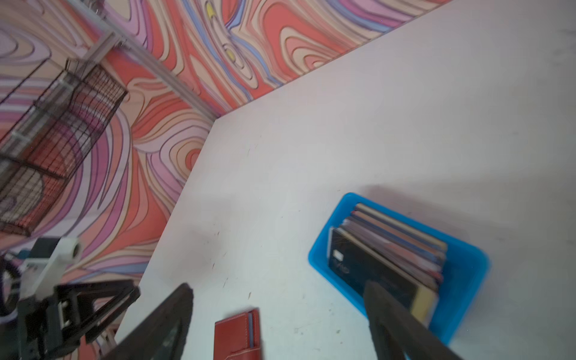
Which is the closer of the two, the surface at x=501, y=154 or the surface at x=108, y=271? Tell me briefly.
Going with the surface at x=501, y=154.
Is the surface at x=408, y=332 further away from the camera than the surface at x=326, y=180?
No.
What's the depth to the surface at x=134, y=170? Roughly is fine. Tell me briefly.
641 mm or so.
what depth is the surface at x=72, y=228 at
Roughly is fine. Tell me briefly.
Close to 534 mm.
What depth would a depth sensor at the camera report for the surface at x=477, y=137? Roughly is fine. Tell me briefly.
Looks like 222 mm.
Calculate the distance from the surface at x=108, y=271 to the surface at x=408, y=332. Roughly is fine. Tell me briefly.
Straight line: 760 mm.
